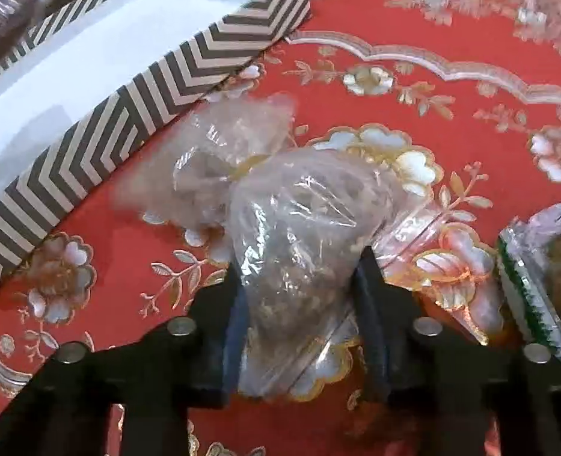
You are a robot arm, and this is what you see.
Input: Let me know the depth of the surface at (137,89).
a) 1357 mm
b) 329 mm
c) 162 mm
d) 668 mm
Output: c) 162 mm
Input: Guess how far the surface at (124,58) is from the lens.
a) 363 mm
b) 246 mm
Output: b) 246 mm
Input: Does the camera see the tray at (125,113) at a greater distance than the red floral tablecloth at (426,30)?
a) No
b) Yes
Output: a) No
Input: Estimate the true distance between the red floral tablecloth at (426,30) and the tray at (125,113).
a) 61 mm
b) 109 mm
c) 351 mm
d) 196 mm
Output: d) 196 mm
